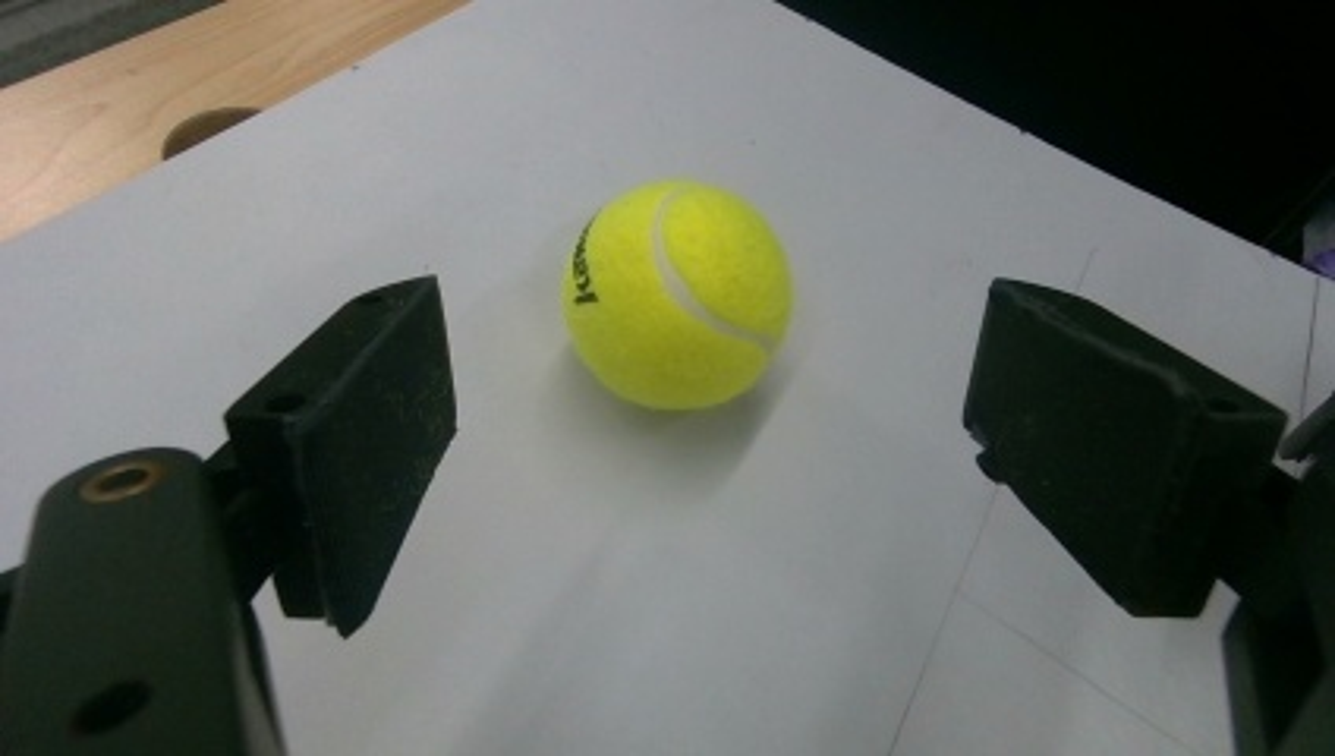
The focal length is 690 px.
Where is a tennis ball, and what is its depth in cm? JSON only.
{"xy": [678, 285], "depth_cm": 17.2}
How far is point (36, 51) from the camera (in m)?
1.229
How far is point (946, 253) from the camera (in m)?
0.287
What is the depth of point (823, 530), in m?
0.207
